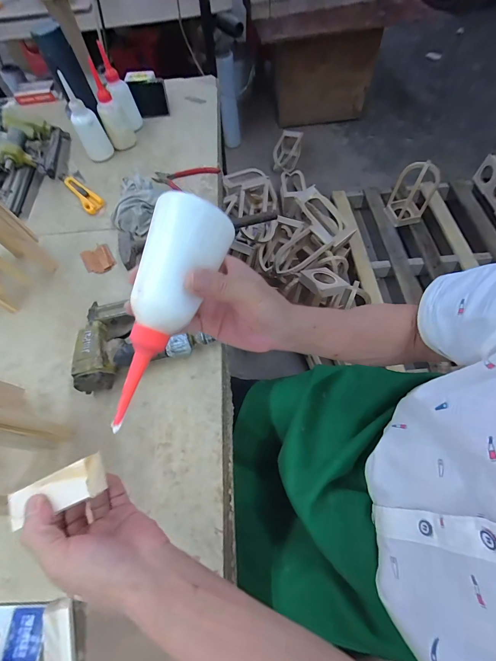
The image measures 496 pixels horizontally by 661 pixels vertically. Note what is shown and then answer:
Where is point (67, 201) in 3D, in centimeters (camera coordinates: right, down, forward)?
(-41.6, -29.7, 67.0)

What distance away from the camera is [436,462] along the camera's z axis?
27.6cm

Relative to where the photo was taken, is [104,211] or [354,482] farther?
[104,211]

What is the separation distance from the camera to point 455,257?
124.1cm

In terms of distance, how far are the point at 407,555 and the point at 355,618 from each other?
0.542ft

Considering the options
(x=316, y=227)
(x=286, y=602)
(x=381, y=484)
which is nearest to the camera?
(x=381, y=484)

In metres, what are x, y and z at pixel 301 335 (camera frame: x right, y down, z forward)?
(0.052, 0.005, 0.285)

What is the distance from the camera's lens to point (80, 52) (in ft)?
2.67

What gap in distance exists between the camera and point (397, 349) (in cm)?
34.1

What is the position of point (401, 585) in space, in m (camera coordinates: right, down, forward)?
(0.136, 0.226, 0.258)

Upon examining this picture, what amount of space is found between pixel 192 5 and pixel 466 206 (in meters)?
1.40

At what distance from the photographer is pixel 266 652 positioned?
0.20 metres

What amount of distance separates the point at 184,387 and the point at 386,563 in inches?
12.39

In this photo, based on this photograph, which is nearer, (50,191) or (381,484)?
(381,484)

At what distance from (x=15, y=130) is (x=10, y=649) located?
3.188 feet

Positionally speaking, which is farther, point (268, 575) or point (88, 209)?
point (88, 209)

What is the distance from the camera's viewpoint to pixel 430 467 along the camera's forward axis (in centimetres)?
28.2

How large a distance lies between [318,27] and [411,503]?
175.1 centimetres

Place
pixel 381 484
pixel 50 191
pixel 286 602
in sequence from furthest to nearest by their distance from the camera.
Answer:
pixel 50 191 > pixel 286 602 > pixel 381 484

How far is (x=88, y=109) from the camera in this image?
0.65m

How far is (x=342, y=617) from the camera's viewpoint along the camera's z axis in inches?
13.94

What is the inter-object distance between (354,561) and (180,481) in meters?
0.23

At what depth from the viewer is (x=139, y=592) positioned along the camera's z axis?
209mm
